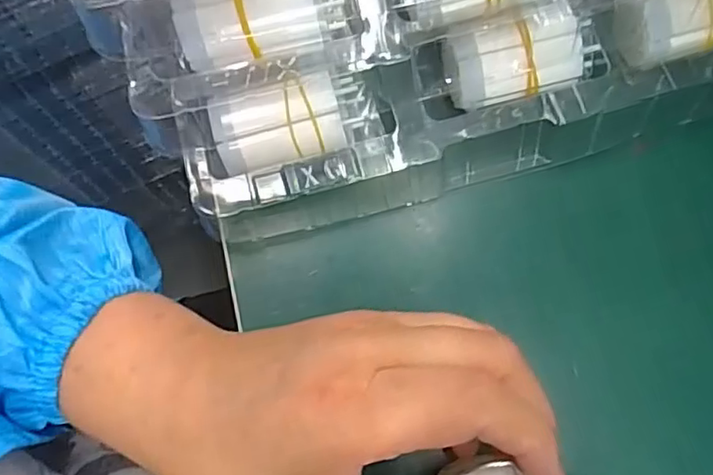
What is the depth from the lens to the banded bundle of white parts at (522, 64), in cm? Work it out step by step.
Edges: (445, 81), (593, 39)
True size parallel to the image plane ~ 6.8 cm
Apparent size = sqrt((593 - 445)**2 + (81 - 39)**2) = 154 px
Focal length ~ 620 px
Distance from the camera = focal length * true size / apparent size = 620 * 6.8 / 154 = 27.4 cm
